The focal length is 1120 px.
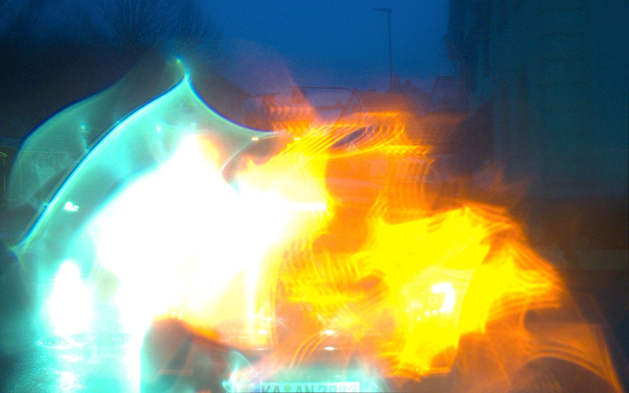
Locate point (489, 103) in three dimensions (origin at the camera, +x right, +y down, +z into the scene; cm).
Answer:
(467, -233, 2950)

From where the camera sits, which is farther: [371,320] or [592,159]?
[592,159]

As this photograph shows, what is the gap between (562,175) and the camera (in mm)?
17009

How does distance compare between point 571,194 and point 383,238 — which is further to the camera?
point 571,194

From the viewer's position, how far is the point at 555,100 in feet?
55.9

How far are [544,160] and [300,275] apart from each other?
45.6 ft

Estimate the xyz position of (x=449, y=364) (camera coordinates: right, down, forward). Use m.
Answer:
(0.63, 0.79, 5.15)

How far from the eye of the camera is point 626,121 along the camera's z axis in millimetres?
16933

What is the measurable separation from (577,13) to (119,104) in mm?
31890

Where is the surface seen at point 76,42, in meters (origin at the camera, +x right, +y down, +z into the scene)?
(-6.63, -4.21, 31.58)

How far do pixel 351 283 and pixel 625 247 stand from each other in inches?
446

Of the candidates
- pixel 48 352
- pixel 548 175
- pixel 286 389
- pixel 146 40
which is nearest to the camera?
pixel 286 389

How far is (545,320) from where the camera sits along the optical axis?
36.1 feet

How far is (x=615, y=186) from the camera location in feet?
55.6

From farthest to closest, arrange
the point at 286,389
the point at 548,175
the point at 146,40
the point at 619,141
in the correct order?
the point at 146,40 → the point at 548,175 → the point at 619,141 → the point at 286,389

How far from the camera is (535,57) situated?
19094mm

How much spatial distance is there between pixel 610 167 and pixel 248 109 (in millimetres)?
56774

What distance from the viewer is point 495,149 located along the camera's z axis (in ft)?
89.1

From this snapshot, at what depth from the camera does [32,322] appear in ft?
38.3

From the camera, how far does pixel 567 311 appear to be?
11592 millimetres

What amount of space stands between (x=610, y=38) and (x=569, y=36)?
1.99 ft

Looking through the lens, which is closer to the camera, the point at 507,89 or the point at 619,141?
the point at 619,141

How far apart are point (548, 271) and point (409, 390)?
10929mm
